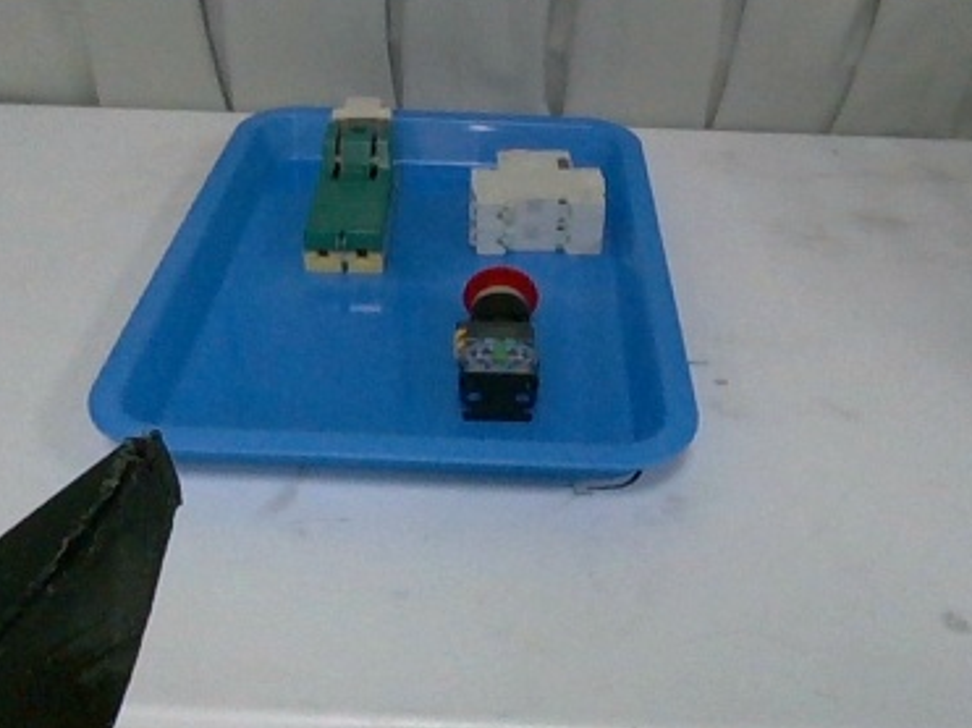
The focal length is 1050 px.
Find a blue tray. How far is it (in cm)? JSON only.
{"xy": [263, 362], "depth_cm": 52.7}
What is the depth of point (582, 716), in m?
0.37
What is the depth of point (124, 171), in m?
0.69
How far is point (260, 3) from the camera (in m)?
0.71
